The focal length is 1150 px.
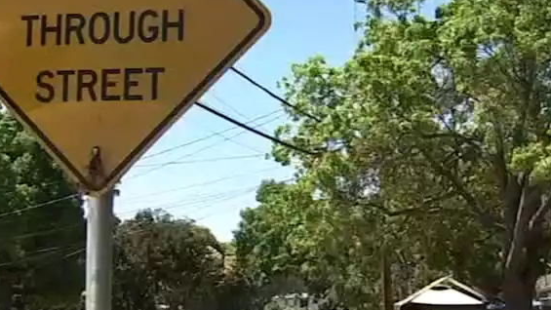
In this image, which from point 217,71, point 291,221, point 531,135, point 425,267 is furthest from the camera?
point 425,267

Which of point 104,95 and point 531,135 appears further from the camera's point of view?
point 531,135

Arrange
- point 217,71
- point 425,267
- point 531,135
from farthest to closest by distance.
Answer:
point 425,267, point 531,135, point 217,71

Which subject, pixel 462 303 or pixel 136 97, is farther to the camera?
pixel 462 303

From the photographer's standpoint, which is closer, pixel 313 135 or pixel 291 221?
pixel 313 135

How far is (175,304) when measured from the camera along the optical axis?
7115 centimetres

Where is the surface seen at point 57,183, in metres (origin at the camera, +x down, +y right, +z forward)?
(1.23, -9.43, 49.41)

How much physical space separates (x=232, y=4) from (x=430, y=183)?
22.2 meters

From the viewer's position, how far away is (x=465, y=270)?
38.8 m

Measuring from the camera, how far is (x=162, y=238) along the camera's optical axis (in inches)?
2561

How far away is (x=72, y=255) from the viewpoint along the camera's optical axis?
5309 cm

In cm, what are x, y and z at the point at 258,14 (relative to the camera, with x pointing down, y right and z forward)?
(-43, -5, 356)

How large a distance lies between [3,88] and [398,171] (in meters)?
21.3

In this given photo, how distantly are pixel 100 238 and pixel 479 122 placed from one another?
20814 millimetres

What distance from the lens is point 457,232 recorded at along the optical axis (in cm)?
2934

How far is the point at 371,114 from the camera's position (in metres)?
23.4

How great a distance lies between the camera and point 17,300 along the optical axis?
5449cm

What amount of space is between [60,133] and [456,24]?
19716mm

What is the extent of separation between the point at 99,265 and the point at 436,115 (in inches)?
832

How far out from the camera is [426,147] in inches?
949

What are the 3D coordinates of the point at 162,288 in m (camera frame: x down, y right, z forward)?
(7.73, -6.57, 66.52)

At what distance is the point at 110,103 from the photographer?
360 centimetres

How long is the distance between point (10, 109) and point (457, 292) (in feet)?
77.4
